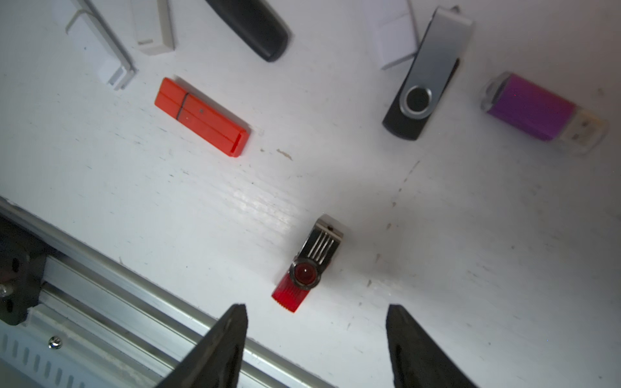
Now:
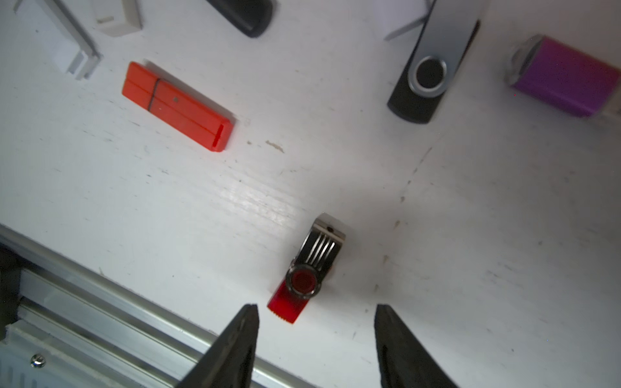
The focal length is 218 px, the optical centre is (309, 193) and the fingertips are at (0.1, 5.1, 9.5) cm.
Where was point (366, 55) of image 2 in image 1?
[366, 80]
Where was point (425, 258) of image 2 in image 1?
[413, 257]
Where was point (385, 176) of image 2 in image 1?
[379, 183]
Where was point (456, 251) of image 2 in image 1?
[440, 252]
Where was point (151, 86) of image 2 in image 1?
[181, 99]
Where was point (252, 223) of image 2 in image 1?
[261, 221]
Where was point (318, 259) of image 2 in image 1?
[319, 255]
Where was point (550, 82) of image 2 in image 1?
[516, 111]
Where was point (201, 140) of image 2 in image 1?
[221, 147]
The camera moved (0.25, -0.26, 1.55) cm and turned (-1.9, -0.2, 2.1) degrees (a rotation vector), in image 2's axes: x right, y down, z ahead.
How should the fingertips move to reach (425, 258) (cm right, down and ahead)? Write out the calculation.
Same point in image 1: (413, 257)
Lens distortion: small
Without the rotation = (413, 257) rotated by (1.9, 0.2, -2.1) degrees = (415, 245)
Parallax in y = 245 - 258 = -13 px
Pixels from centre = 245 - 193 = 52 px
Depth = (focal length * move down - pixels from centre * move ahead) / parallax = (218 * (-0.26) - 52 * 1.55) / (-13) = (-56.68 - 80.6) / (-13) = -137.28 / (-13) = 10.6 cm
Right of the camera ~ 5.7 cm
Down from the camera ~ 2.9 cm
Offset = (right, down, depth) - fingertips = (5.7, 2.9, 10.6) - (0.1, 5.1, 9.5) = (5.6, -2.2, 1.1) cm
If I closed now, would that point be between the fingertips? no
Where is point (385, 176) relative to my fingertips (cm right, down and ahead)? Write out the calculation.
Same point in image 1: (379, 183)
Lens distortion: small
Without the rotation = (379, 183) rotated by (1.9, 0.2, -2.1) degrees = (379, 173)
Parallax in x = 379 - 385 = -6 px, too small to triangulate
Depth ~ 10.3 cm
Right of the camera = (x - centre x) * depth / focal length = (385 - 309) * 10.3 / 218 = 3.6 cm
Down from the camera = (y - centre y) * depth / focal length = (176 - 193) * 10.3 / 218 = -0.8 cm
Offset = (right, down, depth) - fingertips = (3.6, -0.8, 10.3) - (0.1, 5.1, 9.5) = (3.5, -5.9, 0.8) cm
If I closed now, would that point be between the fingertips? no
